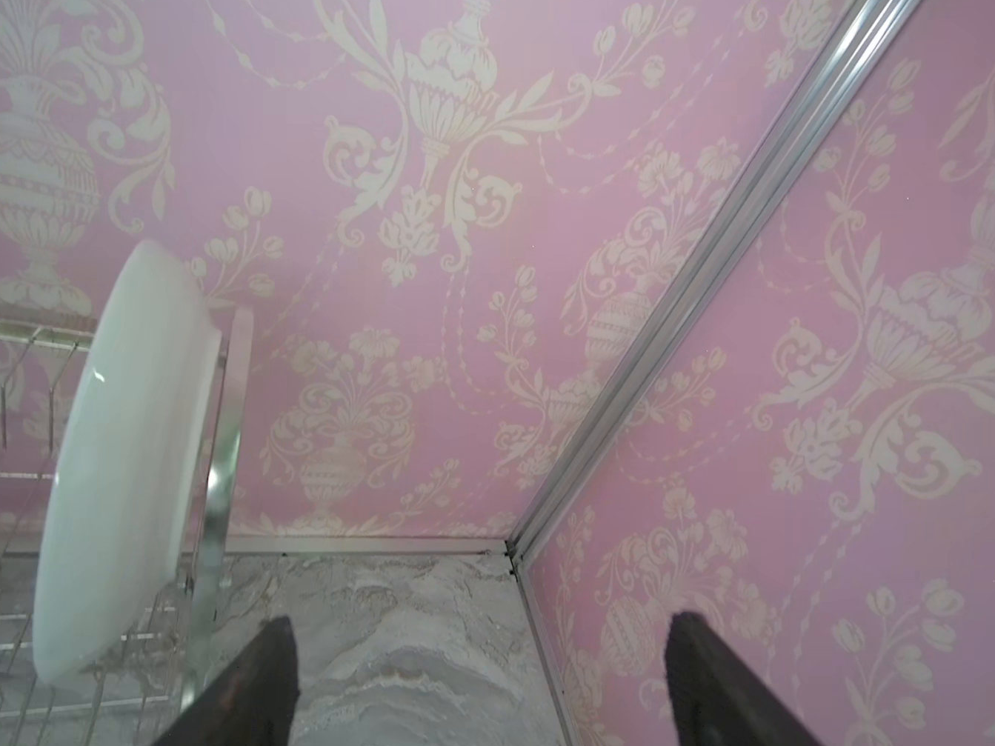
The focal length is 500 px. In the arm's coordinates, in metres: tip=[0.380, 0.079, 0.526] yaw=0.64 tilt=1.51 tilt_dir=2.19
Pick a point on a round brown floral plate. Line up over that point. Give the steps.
Round brown floral plate: at (127, 464)
Where the gripper would land: below the image
Gap right in the image ≈ -0.113 m
Gap up in the image ≈ 0.084 m
Image right, in the arm's axes = (cos(yaw), sin(yaw)) = (cos(0.64), sin(0.64)) = (0.802, 0.597)
Image up, in the arm's axes = (-sin(yaw), cos(yaw)) = (-0.597, 0.802)
Move = gap right * image right + gap up * image up = -0.113 * (0.802, 0.597) + 0.084 * (-0.597, 0.802) = (-0.141, 0.000) m
New position = tip + move = (0.380, 0.079) + (-0.141, 0.000) = (0.239, 0.079) m
Distance to move = sqrt((-0.141)^2 + 0.000^2) = 0.141 m
Lined up before moving (within 0.02 m)? 0.141 >= 0.02, so no
